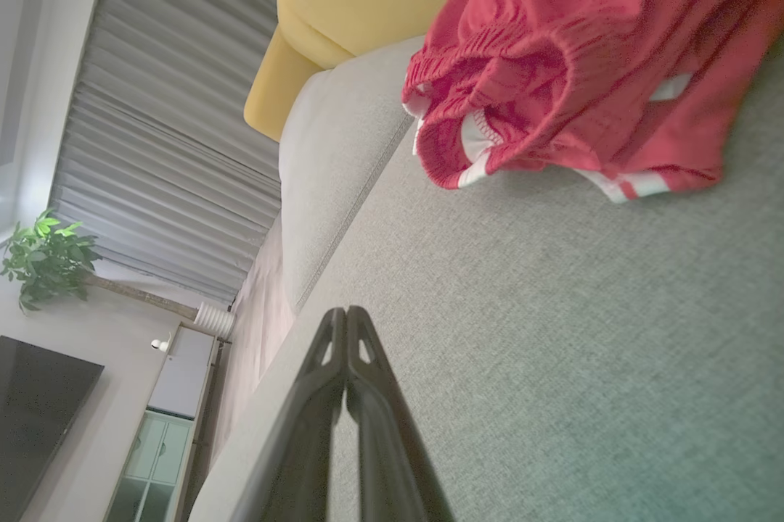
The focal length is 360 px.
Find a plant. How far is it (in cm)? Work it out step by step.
Location: (47, 261)
Endpoints: (39, 215), (56, 297)
Span in the image = sqrt((56 - 39)**2 + (297 - 215)**2) = 84 px
Real span ~ 72.9 cm
Depth = focal length * real span / span in the image = 360 * 72.9 / 84 = 312.4 cm
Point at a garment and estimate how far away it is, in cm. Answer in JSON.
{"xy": [573, 94], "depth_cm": 12.1}
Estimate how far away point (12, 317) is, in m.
2.743
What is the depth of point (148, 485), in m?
2.006
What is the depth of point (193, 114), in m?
3.338
